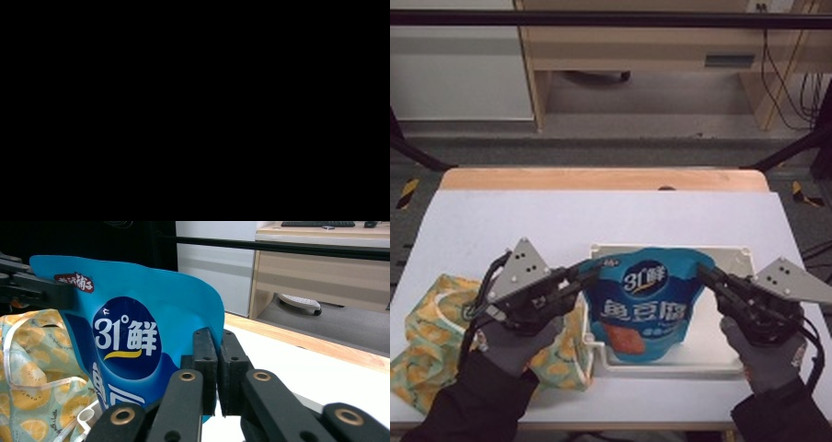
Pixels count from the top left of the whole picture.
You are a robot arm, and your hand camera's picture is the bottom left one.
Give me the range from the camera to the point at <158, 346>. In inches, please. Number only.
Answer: 5.2
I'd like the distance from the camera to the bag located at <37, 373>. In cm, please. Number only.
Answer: 28.1
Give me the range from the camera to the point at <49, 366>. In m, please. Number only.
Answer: 0.372
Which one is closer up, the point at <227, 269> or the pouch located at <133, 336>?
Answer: pouch located at <133, 336>
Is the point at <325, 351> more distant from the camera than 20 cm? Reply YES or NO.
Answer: YES
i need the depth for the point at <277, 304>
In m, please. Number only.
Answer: 1.989
